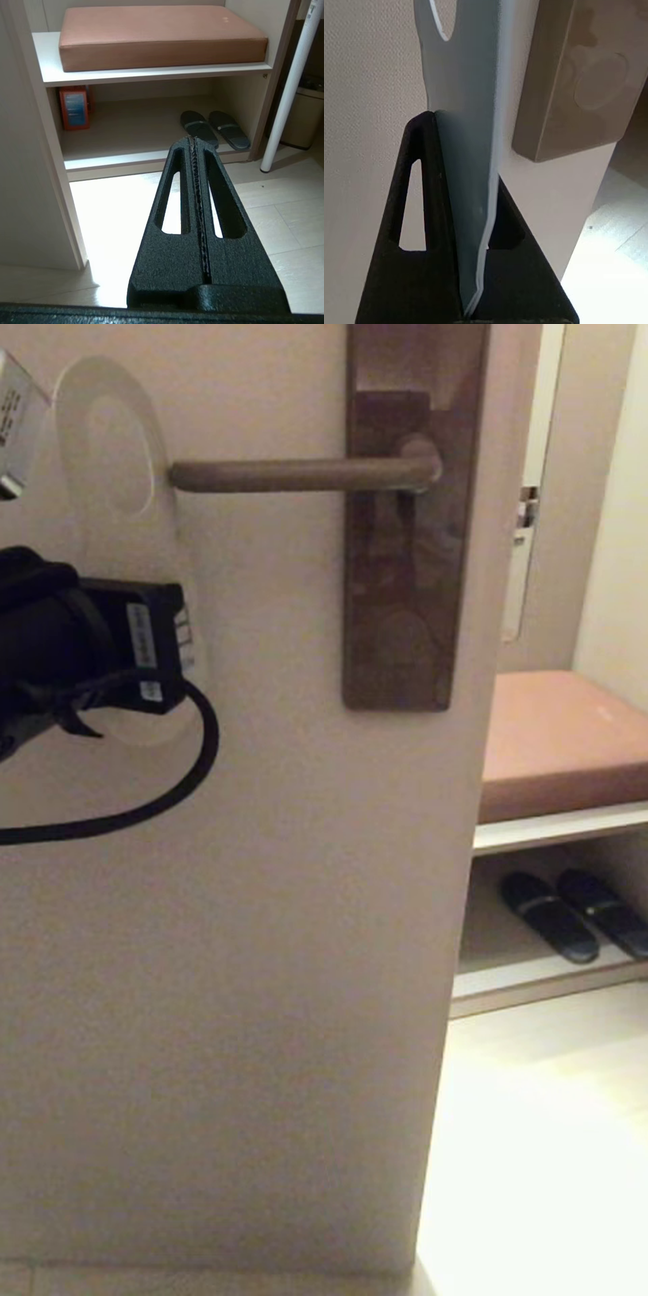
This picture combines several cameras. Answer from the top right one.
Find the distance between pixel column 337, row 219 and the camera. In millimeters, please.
214 mm
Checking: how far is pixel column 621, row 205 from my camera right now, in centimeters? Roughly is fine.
148 cm
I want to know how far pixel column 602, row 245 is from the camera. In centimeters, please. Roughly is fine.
135 cm
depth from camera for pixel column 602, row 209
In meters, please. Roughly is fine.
1.45 m
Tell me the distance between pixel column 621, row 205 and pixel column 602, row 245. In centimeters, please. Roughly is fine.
20 cm
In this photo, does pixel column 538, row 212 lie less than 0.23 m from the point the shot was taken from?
no
